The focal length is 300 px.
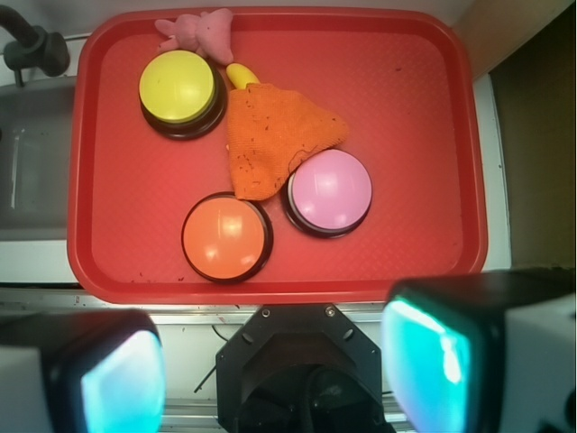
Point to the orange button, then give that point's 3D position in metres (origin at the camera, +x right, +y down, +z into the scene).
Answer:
(225,237), at (-0.044, 0.015, 0.270)

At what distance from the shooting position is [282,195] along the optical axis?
11.36 inches

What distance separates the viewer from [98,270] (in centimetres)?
30.1

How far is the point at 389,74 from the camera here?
0.318 meters

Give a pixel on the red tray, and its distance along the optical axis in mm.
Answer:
[415, 117], 315 mm

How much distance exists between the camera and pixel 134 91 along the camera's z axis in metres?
0.316

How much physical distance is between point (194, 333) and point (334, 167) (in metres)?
0.216

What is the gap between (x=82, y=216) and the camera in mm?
298

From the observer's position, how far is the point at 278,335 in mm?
278

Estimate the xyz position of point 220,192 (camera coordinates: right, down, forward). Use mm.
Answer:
(-54, -29, 302)

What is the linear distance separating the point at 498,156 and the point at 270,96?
261 mm

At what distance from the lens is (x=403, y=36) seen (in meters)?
0.322

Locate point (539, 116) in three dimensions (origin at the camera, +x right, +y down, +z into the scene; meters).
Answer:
(0.260, -0.102, 0.264)

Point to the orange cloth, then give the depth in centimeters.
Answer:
[270,140], 26.9 centimeters

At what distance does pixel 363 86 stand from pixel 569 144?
0.200m

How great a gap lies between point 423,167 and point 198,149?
23.8 cm

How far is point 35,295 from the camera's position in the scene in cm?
30.9
